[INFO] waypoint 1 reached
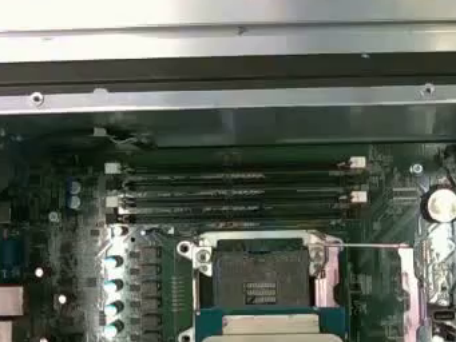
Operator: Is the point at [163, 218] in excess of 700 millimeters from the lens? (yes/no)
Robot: no
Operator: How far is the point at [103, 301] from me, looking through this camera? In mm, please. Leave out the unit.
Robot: 330
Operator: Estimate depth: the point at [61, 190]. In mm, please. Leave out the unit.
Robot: 339
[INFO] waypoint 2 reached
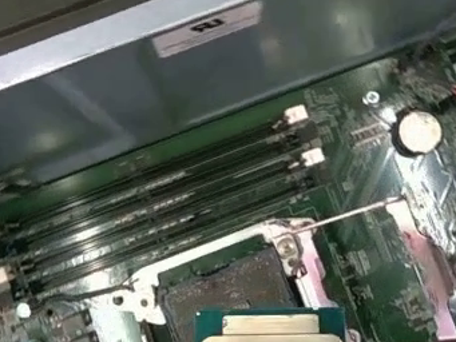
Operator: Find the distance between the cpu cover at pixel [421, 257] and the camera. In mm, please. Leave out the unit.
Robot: 245
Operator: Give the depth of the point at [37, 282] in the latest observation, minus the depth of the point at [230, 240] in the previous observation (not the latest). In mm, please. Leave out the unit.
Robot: -84
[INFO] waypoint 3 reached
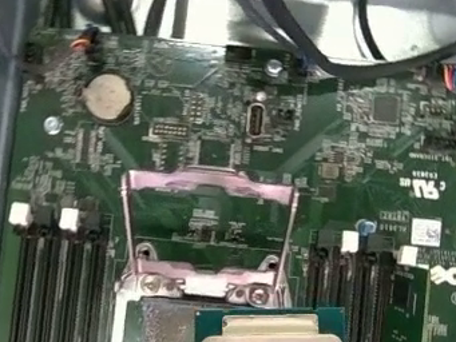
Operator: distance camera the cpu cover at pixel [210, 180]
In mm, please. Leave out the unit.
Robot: 234
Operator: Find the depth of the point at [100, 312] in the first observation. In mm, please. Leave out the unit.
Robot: 330
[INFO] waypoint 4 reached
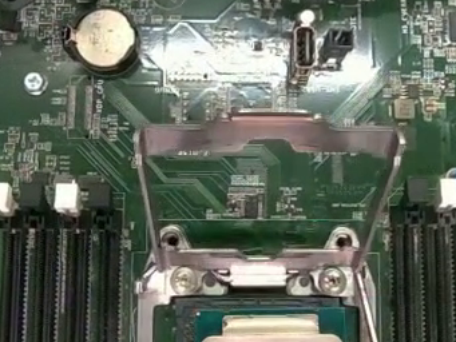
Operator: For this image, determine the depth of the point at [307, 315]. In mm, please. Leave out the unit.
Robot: 159
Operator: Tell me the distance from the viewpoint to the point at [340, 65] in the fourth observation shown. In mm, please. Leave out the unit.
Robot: 181
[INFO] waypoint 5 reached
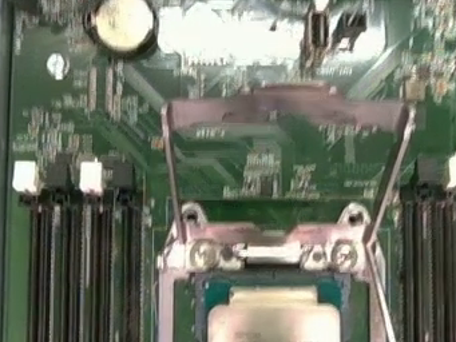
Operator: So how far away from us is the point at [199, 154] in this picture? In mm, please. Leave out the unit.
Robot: 182
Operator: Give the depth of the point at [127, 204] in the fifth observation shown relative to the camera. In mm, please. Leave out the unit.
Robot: 178
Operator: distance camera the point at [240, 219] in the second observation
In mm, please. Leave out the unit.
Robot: 249
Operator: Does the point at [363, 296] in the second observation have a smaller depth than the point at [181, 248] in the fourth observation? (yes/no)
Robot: no
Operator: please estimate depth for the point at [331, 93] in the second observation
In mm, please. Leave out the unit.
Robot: 256
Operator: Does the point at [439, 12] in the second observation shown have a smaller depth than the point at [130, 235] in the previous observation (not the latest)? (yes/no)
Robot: no
